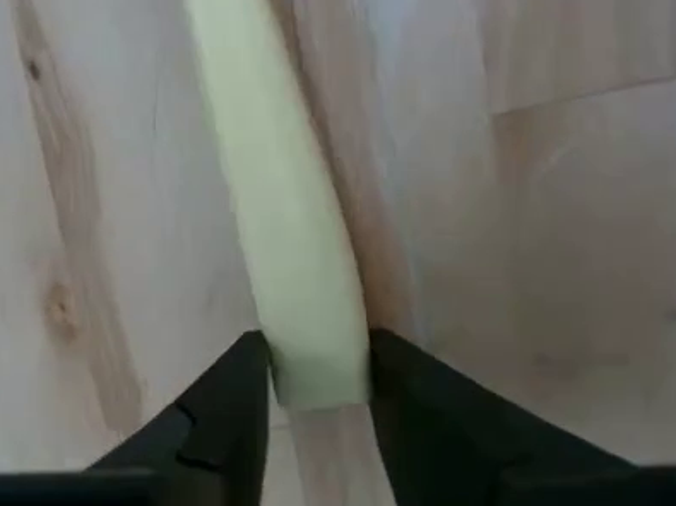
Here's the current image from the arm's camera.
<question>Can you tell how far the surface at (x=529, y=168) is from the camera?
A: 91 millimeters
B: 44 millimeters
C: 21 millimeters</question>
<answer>A</answer>
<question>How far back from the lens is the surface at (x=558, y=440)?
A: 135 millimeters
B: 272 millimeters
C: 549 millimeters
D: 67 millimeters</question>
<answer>D</answer>
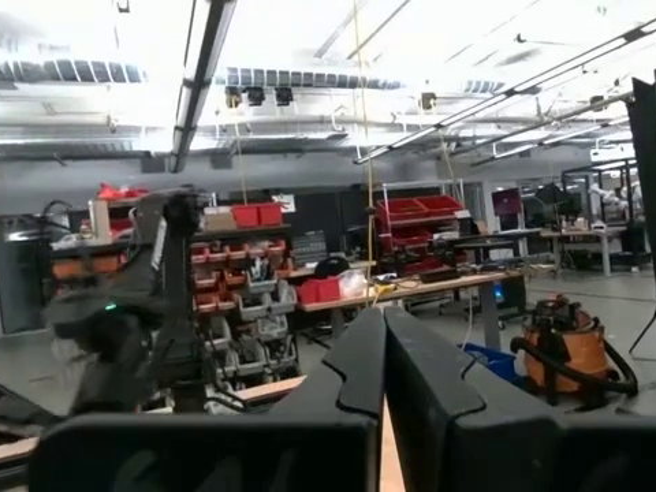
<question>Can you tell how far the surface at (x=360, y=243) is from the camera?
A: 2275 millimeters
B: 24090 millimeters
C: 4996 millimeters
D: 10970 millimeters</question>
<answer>C</answer>
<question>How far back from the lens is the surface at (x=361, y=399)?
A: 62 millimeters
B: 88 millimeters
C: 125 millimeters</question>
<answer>A</answer>
